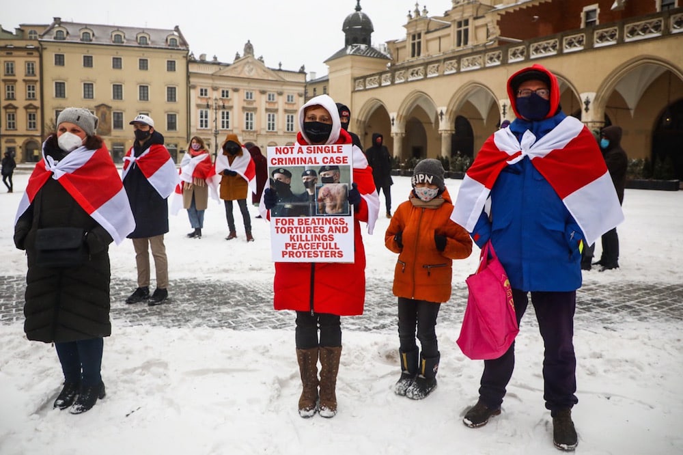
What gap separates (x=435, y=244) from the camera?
335cm

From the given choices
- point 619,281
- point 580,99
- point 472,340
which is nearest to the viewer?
point 472,340

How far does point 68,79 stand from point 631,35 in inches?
2158

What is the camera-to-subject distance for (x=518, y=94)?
296 cm

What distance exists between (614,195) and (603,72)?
20.6m

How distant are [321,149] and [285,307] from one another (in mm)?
987

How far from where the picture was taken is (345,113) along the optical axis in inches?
224

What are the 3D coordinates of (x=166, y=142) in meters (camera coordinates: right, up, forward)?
(-18.92, 9.22, 57.53)

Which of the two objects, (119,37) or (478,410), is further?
(119,37)

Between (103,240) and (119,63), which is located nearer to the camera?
(103,240)

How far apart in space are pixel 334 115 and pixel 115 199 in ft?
4.97

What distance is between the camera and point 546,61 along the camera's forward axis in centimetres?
2259

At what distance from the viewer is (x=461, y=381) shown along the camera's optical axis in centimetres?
375

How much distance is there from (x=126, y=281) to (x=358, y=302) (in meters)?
4.43

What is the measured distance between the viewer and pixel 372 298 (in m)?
6.03

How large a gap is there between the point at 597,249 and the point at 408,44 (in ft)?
105

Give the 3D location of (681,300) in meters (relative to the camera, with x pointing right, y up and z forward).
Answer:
(3.82, -0.82, 5.95)

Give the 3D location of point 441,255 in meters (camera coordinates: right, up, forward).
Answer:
(0.64, -0.18, 3.40)

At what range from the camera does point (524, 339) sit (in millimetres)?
4574

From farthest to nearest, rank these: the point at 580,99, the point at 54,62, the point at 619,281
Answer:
1. the point at 54,62
2. the point at 580,99
3. the point at 619,281

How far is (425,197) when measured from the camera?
11.1 feet

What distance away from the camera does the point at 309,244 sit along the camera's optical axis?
3166 millimetres
